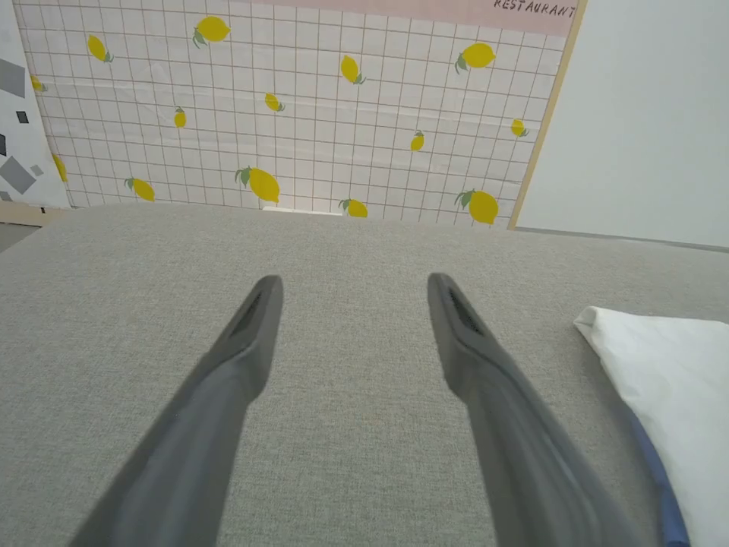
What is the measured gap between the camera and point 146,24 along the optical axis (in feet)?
2.514

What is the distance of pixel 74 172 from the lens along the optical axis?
964 mm

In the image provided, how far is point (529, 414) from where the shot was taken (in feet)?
0.222

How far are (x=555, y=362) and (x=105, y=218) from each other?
0.506m

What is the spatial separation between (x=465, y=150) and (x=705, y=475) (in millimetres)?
832

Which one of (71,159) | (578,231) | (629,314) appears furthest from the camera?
(578,231)

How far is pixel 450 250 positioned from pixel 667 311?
8.40 inches

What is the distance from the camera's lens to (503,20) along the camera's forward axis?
2.554 feet

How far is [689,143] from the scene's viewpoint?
3.534 ft

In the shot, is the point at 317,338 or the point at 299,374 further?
the point at 317,338

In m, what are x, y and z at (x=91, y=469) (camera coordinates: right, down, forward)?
(-0.148, 0.107, 0.190)

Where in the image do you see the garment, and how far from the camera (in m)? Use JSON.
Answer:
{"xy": [715, 410], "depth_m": 0.255}

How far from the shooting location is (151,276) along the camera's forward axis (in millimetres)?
330

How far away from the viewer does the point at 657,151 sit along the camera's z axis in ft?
3.577

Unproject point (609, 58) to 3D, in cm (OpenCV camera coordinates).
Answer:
(63.5, -55.9, 95.5)

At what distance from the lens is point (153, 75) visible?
0.827 metres

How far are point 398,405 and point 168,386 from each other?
0.497ft

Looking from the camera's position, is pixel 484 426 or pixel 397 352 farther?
pixel 397 352
